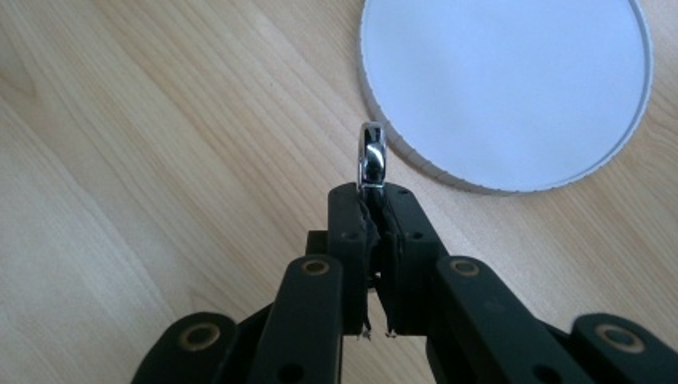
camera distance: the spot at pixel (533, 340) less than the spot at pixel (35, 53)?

Yes

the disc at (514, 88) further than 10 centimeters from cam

Yes

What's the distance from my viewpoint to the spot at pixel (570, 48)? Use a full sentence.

From where the picture was taken, the spot at pixel (570, 48) is about 19.9 centimeters away.

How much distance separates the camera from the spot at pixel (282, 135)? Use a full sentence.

Seen from the camera, the spot at pixel (282, 135) lies at a depth of 19.6 centimeters.

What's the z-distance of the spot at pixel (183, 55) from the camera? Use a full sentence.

The spot at pixel (183, 55) has a depth from the camera of 20.0 centimeters.

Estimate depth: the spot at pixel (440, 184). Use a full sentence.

The estimated depth of the spot at pixel (440, 184) from the camera is 19.6 centimeters.

